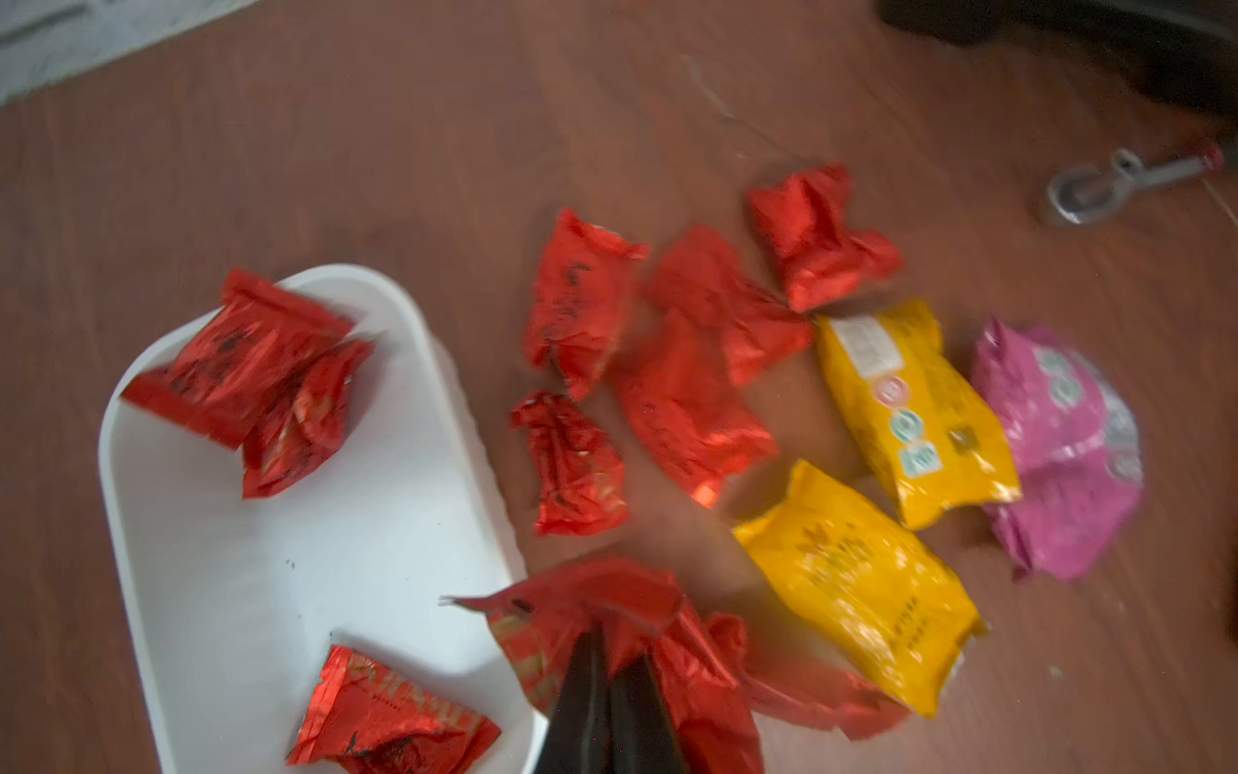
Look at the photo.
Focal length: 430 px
The vertical direction in the picture that takes the yellow sachet near (x=853, y=571) to the red sachet near (x=587, y=275) is up.
Since the red tea bag near (x=578, y=460) won't move, the yellow sachet near (x=853, y=571) must go to the left in the image to meet it.
The horizontal direction the red sachet near (x=587, y=275) must move in the image to reach the yellow sachet near (x=853, y=571) is right.
The red sachet near (x=587, y=275) is the target; the vertical direction the red tea bag near (x=578, y=460) needs to travel in the image is up.
